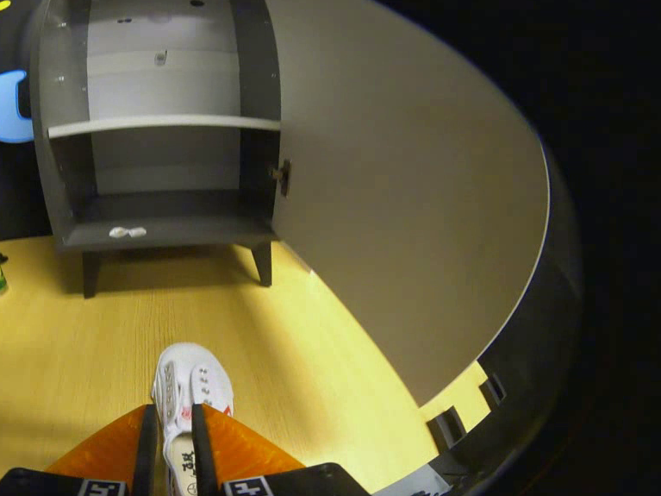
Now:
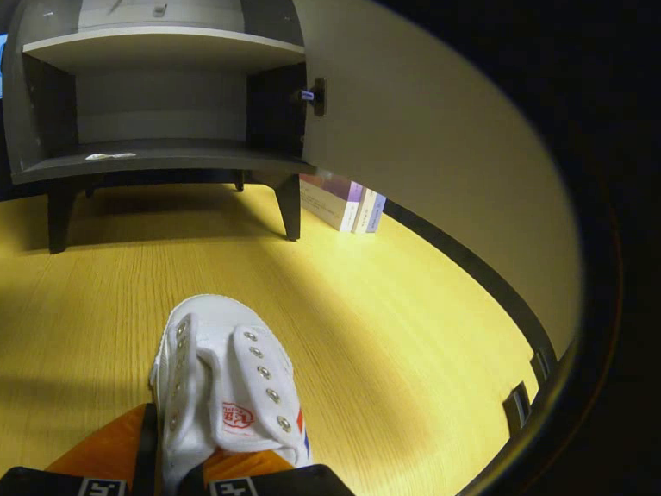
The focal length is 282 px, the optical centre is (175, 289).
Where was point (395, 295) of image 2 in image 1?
[340, 333]
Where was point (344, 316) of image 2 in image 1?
[289, 351]
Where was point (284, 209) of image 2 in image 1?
[259, 265]
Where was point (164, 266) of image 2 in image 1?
[167, 312]
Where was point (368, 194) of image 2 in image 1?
hidden
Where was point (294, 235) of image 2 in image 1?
[267, 283]
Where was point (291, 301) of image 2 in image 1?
[252, 340]
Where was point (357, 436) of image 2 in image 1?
[278, 431]
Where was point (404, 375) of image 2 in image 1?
[326, 396]
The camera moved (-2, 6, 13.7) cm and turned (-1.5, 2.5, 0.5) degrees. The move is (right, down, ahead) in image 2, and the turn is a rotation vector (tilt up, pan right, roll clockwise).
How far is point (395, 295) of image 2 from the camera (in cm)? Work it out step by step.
Match in image 1: (340, 333)
Lens distortion: too large to triangulate
Estimated depth ≈ 26.8 cm
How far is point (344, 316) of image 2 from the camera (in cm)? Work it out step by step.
Match in image 1: (289, 351)
Lens distortion: too large to triangulate
Estimated depth ≈ 24.2 cm
